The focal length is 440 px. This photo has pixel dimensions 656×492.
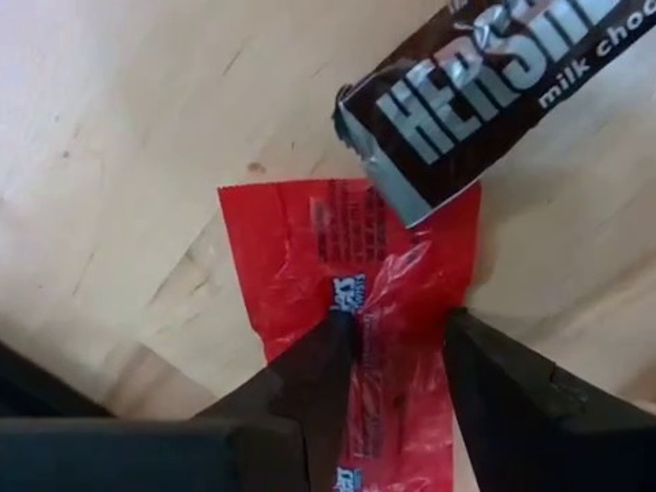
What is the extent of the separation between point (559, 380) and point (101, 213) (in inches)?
4.09

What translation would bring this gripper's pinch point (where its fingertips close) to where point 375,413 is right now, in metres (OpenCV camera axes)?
(-0.006, 0.022, 0.003)

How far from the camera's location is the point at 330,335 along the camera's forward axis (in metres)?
0.089

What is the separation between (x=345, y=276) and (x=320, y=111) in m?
0.035

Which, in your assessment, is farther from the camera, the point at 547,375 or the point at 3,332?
the point at 3,332

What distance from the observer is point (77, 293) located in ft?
0.401

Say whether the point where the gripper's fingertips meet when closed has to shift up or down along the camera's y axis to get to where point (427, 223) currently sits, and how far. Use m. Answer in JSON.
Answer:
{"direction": "up", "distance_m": 0.025}

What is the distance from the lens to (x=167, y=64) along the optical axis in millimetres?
91

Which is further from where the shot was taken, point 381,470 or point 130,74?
point 381,470

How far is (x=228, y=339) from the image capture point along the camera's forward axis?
0.391ft

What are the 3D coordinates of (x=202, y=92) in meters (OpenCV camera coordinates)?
(-0.025, -0.031, 0.091)

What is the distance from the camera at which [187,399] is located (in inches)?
5.22

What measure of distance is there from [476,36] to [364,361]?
0.239ft

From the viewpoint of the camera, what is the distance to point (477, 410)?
81 millimetres

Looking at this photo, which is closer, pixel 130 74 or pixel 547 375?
pixel 547 375

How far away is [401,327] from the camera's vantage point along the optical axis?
0.102m

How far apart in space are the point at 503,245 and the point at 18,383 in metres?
0.142

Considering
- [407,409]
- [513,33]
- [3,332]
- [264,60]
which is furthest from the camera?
[3,332]

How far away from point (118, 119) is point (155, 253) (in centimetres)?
3.2

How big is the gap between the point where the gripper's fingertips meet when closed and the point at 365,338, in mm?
10

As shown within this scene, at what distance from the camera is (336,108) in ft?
0.248

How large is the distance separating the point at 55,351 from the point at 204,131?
0.086m

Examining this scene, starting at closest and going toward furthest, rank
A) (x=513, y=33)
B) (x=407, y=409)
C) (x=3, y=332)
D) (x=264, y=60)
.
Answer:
(x=513, y=33) < (x=264, y=60) < (x=407, y=409) < (x=3, y=332)

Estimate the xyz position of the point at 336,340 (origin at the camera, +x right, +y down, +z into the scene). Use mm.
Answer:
(2, 19, 87)

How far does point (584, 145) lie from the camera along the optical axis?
80 millimetres

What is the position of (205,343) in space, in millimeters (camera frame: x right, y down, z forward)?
(-33, 26, 121)

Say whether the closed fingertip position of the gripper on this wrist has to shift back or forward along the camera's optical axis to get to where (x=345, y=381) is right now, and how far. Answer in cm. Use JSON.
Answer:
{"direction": "back", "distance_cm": 1.9}
